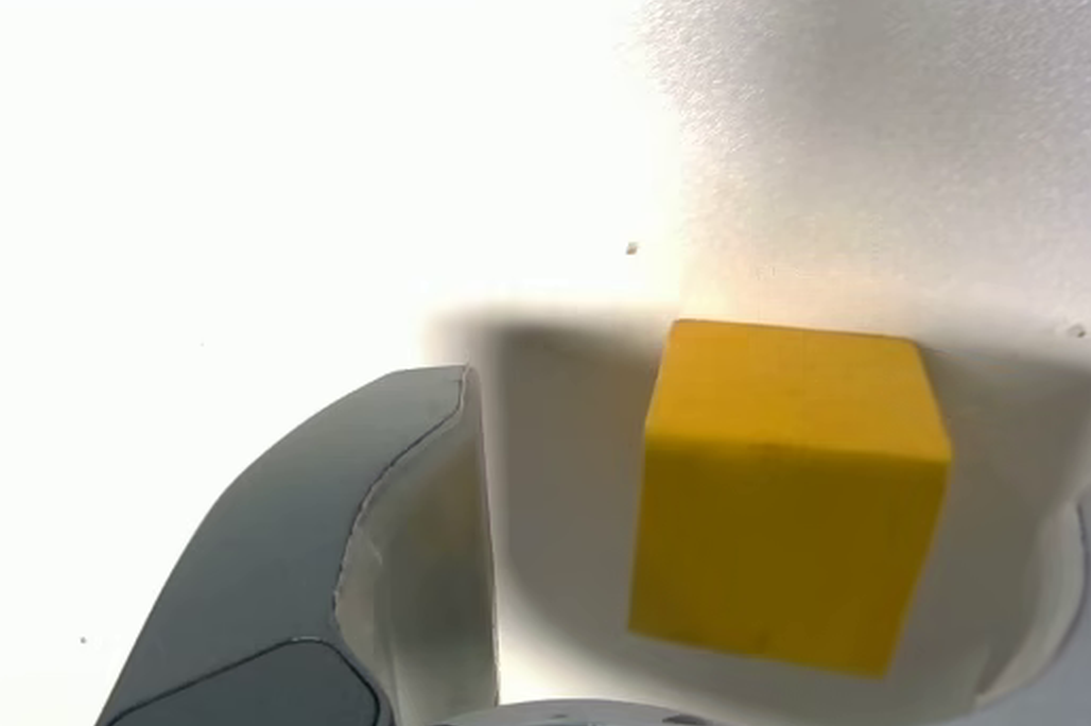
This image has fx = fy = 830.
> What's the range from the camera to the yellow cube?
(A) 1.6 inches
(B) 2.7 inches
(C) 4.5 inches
C
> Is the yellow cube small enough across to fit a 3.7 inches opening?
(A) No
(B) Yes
B
